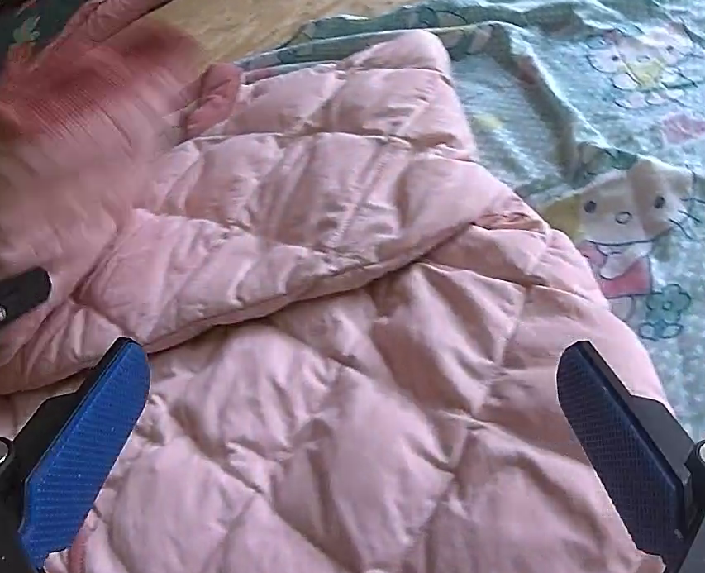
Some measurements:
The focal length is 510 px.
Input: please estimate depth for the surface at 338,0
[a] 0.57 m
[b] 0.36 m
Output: [a]
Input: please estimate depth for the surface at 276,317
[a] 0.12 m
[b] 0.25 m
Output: [b]
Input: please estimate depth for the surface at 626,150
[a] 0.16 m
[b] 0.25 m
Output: [b]
